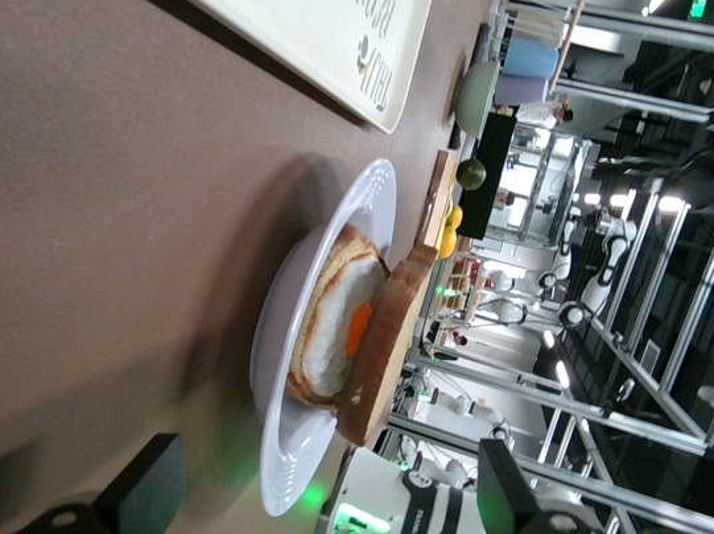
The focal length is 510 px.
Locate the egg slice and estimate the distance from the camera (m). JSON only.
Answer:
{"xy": [335, 327], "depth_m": 0.289}

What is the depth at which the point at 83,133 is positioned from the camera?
124 millimetres

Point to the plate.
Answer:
(284, 401)

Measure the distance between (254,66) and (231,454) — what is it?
20.5cm

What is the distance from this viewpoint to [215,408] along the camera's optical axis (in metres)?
0.24

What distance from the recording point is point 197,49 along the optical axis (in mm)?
157

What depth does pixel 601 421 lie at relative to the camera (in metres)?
1.92

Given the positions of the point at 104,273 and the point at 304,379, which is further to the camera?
the point at 304,379

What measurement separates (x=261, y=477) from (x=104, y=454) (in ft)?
0.26

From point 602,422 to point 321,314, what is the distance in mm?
1982

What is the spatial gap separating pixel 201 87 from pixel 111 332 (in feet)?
0.27

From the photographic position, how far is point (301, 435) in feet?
1.07

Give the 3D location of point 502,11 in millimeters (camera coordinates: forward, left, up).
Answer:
(1075, -306, 540)

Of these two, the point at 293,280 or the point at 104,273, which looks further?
the point at 293,280

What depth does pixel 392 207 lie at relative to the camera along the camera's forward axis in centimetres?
36.5

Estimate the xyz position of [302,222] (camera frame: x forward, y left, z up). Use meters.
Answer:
(0.295, 0.031, 0.026)

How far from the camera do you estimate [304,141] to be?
26.4 centimetres

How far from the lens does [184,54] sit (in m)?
0.15

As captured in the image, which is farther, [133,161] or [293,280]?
[293,280]
